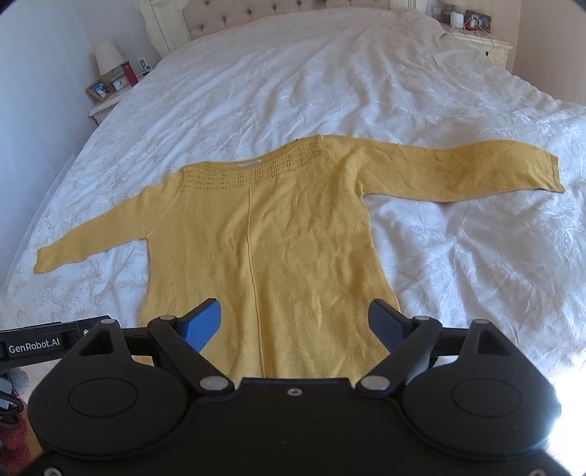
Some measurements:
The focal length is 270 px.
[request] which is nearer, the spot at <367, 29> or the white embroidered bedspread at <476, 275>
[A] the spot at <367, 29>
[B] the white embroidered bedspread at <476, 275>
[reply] [B]
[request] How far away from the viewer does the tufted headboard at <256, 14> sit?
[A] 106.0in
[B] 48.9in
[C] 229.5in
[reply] [B]
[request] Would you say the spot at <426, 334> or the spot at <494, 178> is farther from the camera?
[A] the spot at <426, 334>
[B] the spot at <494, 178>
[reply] [B]
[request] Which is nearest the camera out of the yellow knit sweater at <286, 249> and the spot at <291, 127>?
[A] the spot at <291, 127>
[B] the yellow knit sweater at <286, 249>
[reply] [B]
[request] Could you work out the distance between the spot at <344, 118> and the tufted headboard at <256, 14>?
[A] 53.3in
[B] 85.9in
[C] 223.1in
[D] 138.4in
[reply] [A]
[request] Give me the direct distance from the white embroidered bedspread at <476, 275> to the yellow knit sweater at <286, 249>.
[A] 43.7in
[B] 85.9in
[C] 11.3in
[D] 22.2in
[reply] [C]
